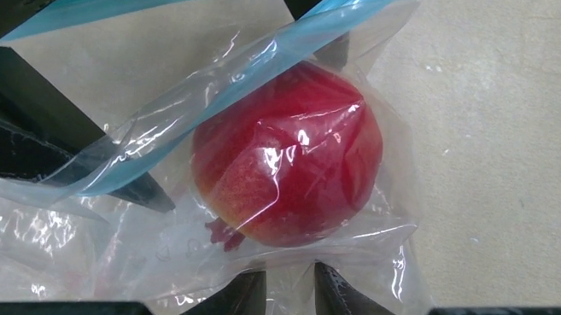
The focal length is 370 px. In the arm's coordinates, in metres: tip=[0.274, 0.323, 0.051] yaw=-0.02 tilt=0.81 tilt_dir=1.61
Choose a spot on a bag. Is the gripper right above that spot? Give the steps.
Bag: at (42, 241)
Going straight down, the gripper lands at: (293, 251)
Offset right in the image: about -0.130 m
Offset up in the image: about 0.004 m
Image right, in the arm's axes = (cos(yaw), sin(yaw)) = (cos(-0.02), sin(-0.02)) = (1.000, -0.020)
Image up, in the arm's axes = (-sin(yaw), cos(yaw)) = (0.020, 1.000)
Move = offset right * image right + offset up * image up = -0.130 * (1.000, -0.020) + 0.004 * (0.020, 1.000) = (-0.130, 0.007) m
Goal = tip + move = (0.274, 0.323) + (-0.130, 0.007) = (0.144, 0.330) m
Length of the move = sqrt((-0.130)^2 + 0.007^2) = 0.130 m
Lined up (within 0.02 m)? 0.130 >= 0.02, so no
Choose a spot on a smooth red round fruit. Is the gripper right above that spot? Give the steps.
Smooth red round fruit: at (289, 148)
Going straight down, the gripper lands at: (293, 251)
Offset right in the image: about 0.003 m
Offset up in the image: about 0.041 m
Image right, in the arm's axes = (cos(yaw), sin(yaw)) = (cos(-0.02), sin(-0.02)) = (1.000, -0.020)
Image up, in the arm's axes = (-sin(yaw), cos(yaw)) = (0.020, 1.000)
Move = offset right * image right + offset up * image up = 0.003 * (1.000, -0.020) + 0.041 * (0.020, 1.000) = (0.004, 0.041) m
Goal = tip + move = (0.274, 0.323) + (0.004, 0.041) = (0.278, 0.364) m
Length of the move = sqrt(0.004^2 + 0.041^2) = 0.041 m
Lined up (within 0.02 m)? 0.041 >= 0.02, so no
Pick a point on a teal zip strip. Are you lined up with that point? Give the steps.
Teal zip strip: at (87, 6)
Going straight down, the gripper lands at: (293, 251)
Offset right in the image: about -0.116 m
Offset up in the image: about 0.134 m
Image right, in the arm's axes = (cos(yaw), sin(yaw)) = (cos(-0.02), sin(-0.02)) = (1.000, -0.020)
Image up, in the arm's axes = (-sin(yaw), cos(yaw)) = (0.020, 1.000)
Move = offset right * image right + offset up * image up = -0.116 * (1.000, -0.020) + 0.134 * (0.020, 1.000) = (-0.113, 0.136) m
Goal = tip + move = (0.274, 0.323) + (-0.113, 0.136) = (0.161, 0.459) m
Length of the move = sqrt((-0.113)^2 + 0.136^2) = 0.177 m
Lined up (within 0.02 m)? 0.177 >= 0.02, so no
